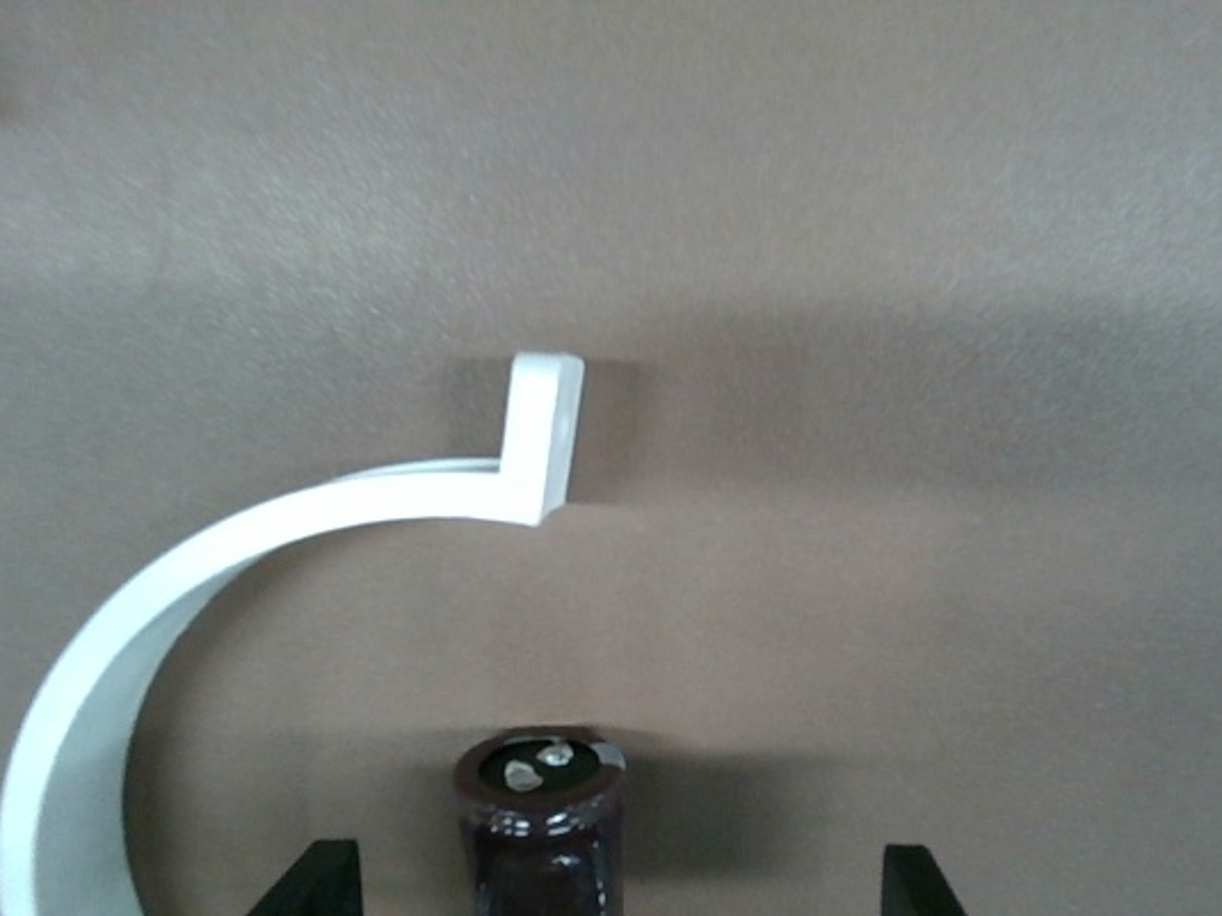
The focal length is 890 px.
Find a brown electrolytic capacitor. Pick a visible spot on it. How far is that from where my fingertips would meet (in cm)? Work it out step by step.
Where the fingertips would meet: pixel (621, 892), depth ≈ 16.4 cm
Brown electrolytic capacitor: pixel (540, 789), depth ≈ 15.0 cm
Ahead = object depth − fingertip depth = 15.0 − 16.4 = -1.4 cm
Right of the fingertips ≈ -1.3 cm
Down from the fingertips ≈ -2.3 cm
Straight-line distance = √(ahead² + right² + down²) = √((-1.4)² + (-1.3)² + (-2.3)²) = 3.0 cm
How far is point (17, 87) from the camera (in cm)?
14.0
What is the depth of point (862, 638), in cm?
16.4
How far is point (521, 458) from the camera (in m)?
0.130
